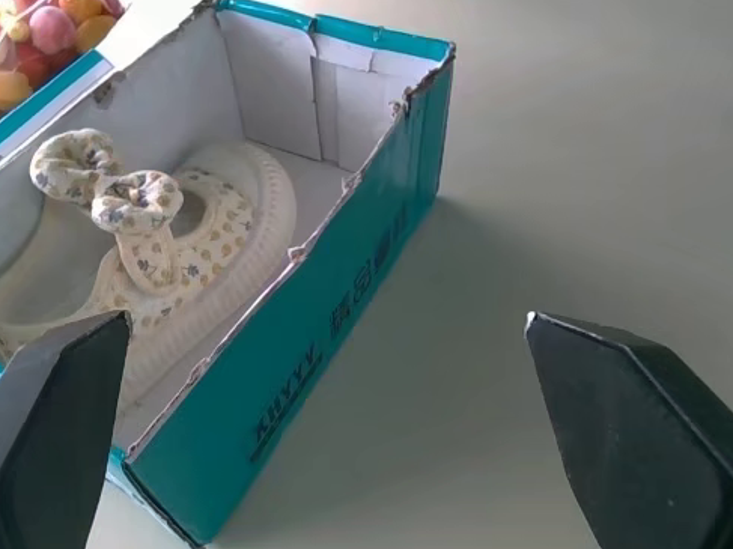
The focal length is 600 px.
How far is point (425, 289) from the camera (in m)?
0.281
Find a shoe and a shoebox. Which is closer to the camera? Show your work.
Shoe: at (202, 233), depth ≈ 26.6 cm
Shoebox: at (343, 98), depth ≈ 29.5 cm
Depths: 26.6 < 29.5
Closer to the camera: shoe
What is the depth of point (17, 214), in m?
0.242
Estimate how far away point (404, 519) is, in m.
0.220
